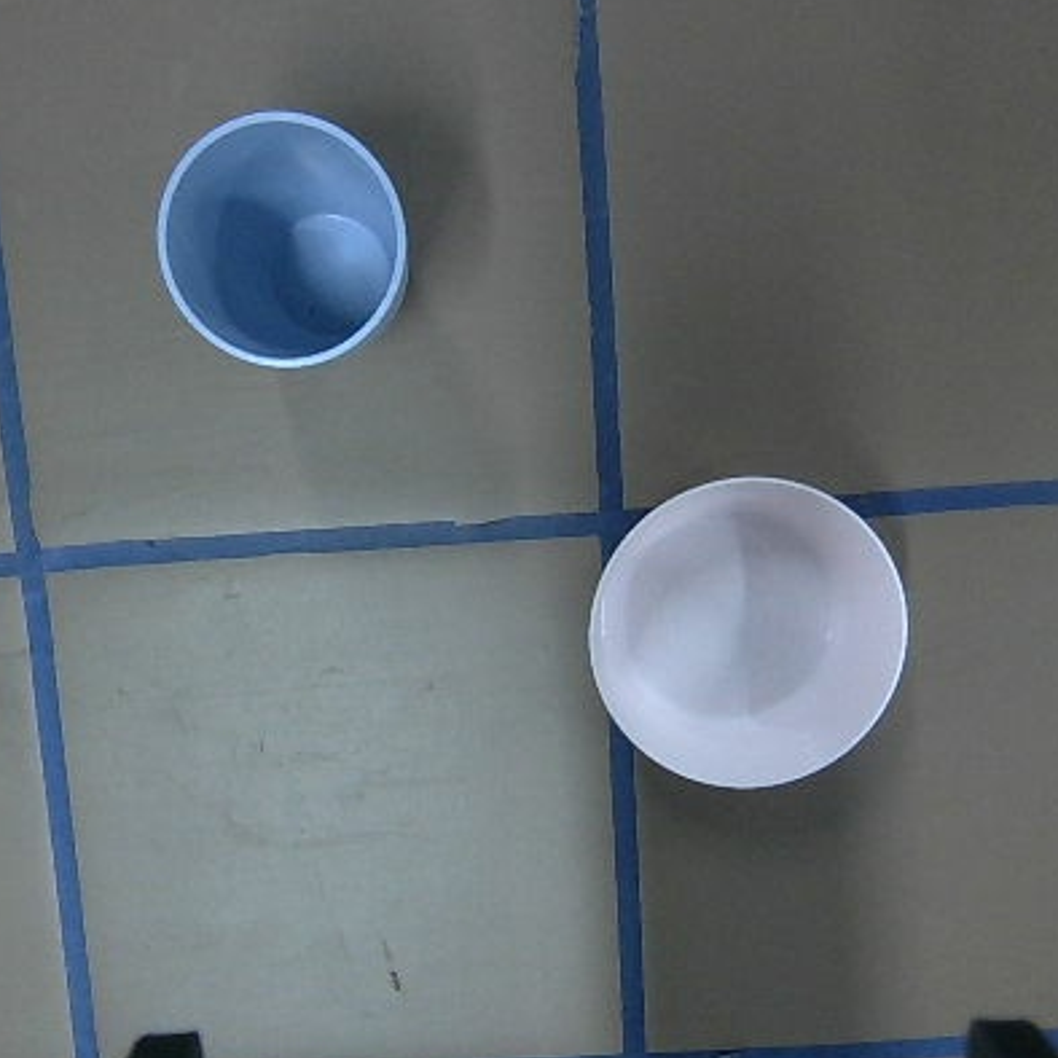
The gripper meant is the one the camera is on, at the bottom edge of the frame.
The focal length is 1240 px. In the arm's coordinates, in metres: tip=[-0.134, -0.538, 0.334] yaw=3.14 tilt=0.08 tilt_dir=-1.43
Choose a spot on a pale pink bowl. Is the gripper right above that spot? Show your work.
Pale pink bowl: pixel (747, 629)
Going straight down, the gripper lands at: (528, 721)
Error right in the picture ≈ 0.086 m
Error up in the picture ≈ 0.035 m
Picture right, in the arm's axes = (cos(yaw), sin(yaw)) = (cos(3.14), sin(3.14)) = (-1.000, 0.002)
Picture up, in the arm's axes = (-sin(yaw), cos(yaw)) = (-0.002, -1.000)
Move = error right * picture right + error up * picture up = 0.086 * (-1.000, 0.002) + 0.035 * (-0.002, -1.000) = (-0.086, -0.035) m
Goal = tip + move = (-0.134, -0.538) + (-0.086, -0.035) = (-0.220, -0.573) m
Distance to move = sqrt((-0.086)^2 + (-0.035)^2) = 0.093 m
Lined up (within 0.02 m)? 0.093 >= 0.02, so no
